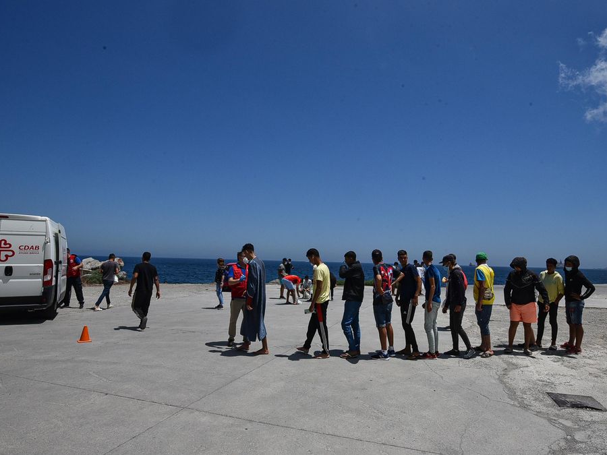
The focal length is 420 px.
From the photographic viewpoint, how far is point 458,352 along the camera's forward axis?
25.1 ft

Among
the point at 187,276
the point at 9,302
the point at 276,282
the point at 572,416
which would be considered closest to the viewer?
the point at 572,416

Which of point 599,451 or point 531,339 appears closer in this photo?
point 599,451

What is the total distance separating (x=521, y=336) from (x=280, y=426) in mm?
7646

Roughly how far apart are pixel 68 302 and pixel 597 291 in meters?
31.4

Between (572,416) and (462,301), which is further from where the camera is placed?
(462,301)

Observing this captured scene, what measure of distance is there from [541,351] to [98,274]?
26.1 metres

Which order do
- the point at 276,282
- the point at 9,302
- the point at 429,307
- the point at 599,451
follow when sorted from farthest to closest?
the point at 276,282 > the point at 9,302 > the point at 429,307 > the point at 599,451

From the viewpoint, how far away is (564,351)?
314 inches

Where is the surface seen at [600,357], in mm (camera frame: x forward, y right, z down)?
(7544, 5466, 2396)

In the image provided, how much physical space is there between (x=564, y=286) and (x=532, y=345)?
1.35 m

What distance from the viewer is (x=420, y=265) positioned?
1802cm

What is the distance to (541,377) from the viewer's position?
20.4 ft

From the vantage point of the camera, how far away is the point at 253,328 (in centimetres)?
757

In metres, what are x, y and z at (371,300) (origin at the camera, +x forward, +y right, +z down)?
(19.99, 3.24, 3.46)

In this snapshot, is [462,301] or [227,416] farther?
[462,301]

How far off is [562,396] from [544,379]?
0.77 meters

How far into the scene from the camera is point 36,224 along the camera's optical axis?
10828 mm

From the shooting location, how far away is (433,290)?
715cm

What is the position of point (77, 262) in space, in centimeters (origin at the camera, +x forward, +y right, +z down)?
(1545, -796, 125)

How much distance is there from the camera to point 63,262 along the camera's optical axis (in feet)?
43.1

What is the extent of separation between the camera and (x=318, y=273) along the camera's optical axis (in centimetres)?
746

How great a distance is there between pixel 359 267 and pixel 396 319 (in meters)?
5.73
